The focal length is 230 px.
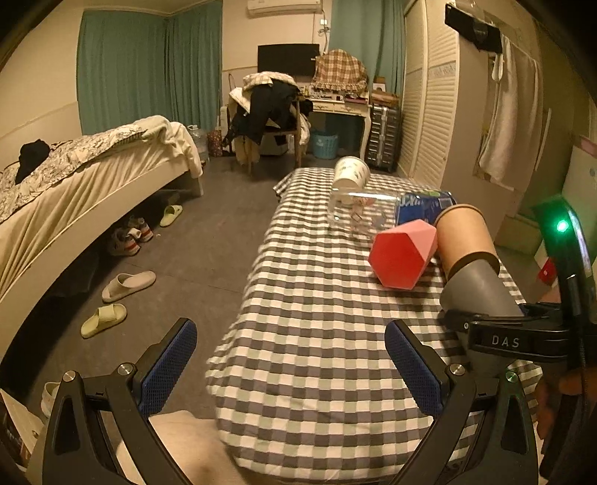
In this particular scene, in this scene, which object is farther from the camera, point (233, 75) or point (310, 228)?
point (233, 75)

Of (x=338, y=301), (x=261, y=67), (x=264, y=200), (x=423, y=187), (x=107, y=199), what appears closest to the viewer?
(x=338, y=301)

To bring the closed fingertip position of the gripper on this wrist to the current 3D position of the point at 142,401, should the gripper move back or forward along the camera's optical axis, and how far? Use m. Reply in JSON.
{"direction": "back", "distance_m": 0.076}

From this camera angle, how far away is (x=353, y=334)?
0.19 metres

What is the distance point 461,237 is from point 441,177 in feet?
4.05

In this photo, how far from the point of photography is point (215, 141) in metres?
2.48

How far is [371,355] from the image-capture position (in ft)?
0.58

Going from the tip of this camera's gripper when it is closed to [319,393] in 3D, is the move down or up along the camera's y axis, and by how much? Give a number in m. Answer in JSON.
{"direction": "down", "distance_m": 0.071}

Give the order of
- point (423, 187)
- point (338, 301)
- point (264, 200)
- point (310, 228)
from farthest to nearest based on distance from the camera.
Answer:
point (264, 200), point (423, 187), point (310, 228), point (338, 301)

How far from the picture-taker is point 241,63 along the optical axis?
6.969 ft

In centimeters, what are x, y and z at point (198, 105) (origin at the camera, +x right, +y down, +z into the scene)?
(-132.7, -216.0, 261.3)

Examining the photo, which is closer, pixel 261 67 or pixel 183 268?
pixel 183 268

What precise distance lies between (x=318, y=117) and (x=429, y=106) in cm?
135.5

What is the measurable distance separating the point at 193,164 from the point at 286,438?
1.63 metres

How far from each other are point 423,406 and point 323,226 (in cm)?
29.0

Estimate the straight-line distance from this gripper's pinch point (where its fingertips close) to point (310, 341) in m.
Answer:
0.07

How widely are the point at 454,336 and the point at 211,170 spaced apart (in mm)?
2401

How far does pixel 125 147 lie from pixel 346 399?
4.260 feet

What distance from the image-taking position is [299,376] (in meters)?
0.16

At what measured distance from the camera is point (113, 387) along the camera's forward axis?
0.05m

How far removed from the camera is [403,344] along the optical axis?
0.09 m

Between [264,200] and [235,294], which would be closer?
[235,294]

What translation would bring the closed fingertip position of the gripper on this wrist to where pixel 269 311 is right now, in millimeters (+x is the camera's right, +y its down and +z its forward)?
(-20, 19, 85)

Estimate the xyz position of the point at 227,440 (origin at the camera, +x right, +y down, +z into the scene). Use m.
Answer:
(-0.045, 0.133, 0.121)

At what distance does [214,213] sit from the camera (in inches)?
56.56

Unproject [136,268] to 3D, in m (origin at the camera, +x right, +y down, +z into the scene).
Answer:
(-0.794, 0.067, 0.996)

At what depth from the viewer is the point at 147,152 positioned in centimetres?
101.3
